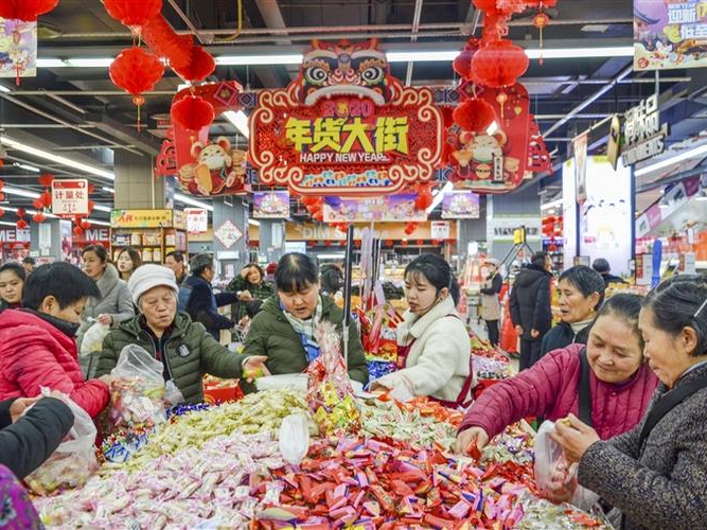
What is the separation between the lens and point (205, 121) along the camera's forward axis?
5443 mm

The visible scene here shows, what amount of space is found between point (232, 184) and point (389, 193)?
12.5 ft

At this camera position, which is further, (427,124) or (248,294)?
(248,294)

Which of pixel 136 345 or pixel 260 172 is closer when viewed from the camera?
pixel 136 345

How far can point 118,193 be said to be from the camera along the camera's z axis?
13.5m

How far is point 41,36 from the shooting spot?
21.8ft

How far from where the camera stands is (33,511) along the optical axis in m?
0.85

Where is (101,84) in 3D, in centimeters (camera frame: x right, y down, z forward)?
(-432, -310, 984)

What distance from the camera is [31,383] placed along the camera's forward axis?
79.5 inches

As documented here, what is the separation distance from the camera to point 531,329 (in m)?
7.08

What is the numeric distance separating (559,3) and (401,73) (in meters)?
3.43

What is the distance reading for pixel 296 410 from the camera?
6.90ft

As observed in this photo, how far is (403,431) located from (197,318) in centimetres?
431

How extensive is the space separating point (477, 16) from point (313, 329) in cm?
434

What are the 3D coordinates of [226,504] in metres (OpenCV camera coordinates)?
(-0.35, 0.65, 1.56)

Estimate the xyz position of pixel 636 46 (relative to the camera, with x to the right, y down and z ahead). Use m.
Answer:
(2.34, -1.81, 4.76)

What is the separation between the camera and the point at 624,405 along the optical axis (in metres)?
2.03

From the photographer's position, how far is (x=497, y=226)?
1876 cm

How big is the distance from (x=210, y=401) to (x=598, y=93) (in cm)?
823

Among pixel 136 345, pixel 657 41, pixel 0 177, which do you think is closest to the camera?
pixel 136 345

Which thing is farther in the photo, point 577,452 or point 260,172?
point 260,172

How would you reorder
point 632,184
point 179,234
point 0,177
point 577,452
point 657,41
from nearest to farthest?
point 577,452
point 657,41
point 632,184
point 179,234
point 0,177

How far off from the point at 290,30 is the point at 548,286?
161 inches
